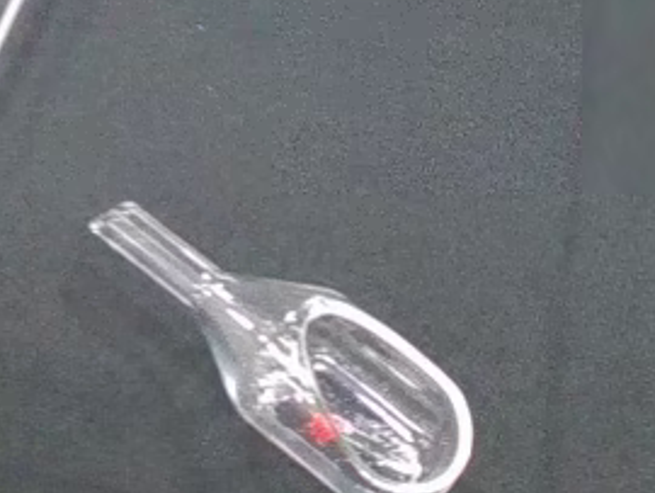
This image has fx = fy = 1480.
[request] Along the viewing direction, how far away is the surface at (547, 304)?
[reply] 14.7 inches.
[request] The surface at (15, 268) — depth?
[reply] 14.0 inches.
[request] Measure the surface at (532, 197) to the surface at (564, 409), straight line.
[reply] 2.6 inches.
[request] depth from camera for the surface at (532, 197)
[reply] 15.6 inches.
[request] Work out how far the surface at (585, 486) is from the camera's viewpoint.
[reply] 13.4 inches.
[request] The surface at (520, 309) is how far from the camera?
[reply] 14.6 inches.
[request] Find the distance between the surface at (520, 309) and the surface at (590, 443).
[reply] 1.6 inches.
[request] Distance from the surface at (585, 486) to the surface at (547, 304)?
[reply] 2.1 inches.
